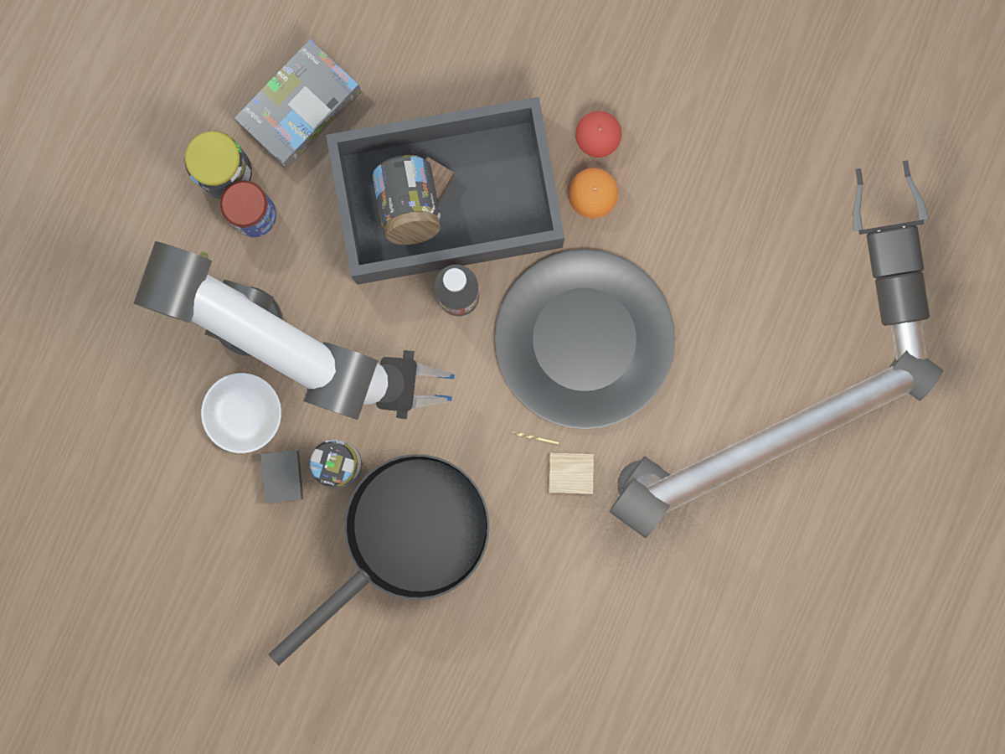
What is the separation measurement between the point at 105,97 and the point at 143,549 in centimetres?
65.3

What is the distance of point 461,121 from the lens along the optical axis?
2909 millimetres

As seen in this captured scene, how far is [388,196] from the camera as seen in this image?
113.28 inches

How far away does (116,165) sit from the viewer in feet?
9.89

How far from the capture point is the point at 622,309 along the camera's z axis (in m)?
3.00

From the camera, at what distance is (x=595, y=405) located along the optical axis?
298.4 centimetres

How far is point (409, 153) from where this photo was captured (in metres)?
3.01

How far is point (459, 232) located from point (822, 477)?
627 mm

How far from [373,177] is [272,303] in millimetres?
233

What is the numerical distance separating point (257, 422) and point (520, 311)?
0.41 m

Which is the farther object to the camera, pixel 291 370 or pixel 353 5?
pixel 353 5

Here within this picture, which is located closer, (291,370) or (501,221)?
(291,370)

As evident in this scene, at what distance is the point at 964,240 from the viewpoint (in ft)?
9.86

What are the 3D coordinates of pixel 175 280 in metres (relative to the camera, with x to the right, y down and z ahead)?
(-0.393, -0.116, 2.509)

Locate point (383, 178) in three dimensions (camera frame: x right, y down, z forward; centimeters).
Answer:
(-16.5, -27.4, 288.9)

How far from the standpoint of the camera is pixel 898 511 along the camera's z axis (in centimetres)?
298.6
